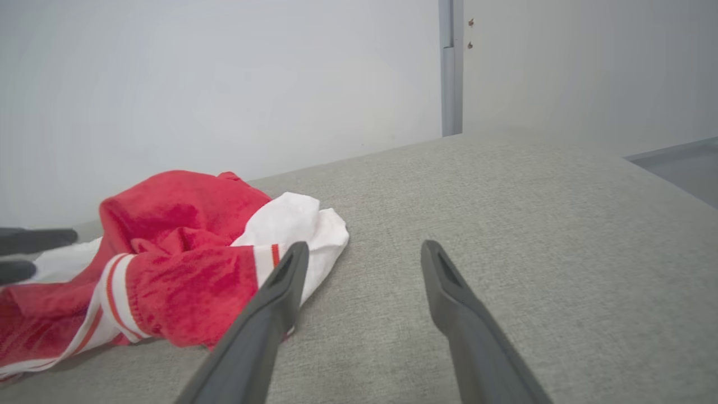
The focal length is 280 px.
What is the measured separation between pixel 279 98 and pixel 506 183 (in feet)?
1.350

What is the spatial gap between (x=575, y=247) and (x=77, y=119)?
28.97 inches

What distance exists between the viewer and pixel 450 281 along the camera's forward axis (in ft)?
0.292

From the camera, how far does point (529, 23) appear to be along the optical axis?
53.0 cm

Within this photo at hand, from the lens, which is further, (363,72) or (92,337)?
(363,72)

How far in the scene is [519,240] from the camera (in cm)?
20.1

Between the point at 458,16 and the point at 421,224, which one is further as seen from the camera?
the point at 458,16

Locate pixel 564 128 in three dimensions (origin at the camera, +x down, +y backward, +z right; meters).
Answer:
(-0.177, -0.665, 0.503)

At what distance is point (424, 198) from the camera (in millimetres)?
263

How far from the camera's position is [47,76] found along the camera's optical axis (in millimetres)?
430

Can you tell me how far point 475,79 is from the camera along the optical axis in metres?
0.573

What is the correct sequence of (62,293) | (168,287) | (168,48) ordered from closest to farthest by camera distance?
(168,287) < (62,293) < (168,48)

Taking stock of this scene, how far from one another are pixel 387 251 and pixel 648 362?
15.3 centimetres

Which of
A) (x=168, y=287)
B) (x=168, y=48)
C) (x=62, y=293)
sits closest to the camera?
(x=168, y=287)

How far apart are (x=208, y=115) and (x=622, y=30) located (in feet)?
2.843

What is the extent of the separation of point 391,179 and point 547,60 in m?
0.528

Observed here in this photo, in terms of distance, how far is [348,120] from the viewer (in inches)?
21.37

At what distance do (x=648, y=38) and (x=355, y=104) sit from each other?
67.4 cm

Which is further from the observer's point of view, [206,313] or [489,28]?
[489,28]

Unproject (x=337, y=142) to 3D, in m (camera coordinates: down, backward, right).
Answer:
(-0.119, -0.564, -0.040)

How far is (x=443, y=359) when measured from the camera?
146mm

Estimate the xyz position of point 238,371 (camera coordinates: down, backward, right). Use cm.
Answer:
(3.7, -6.1, -2.6)

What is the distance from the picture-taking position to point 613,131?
697 mm
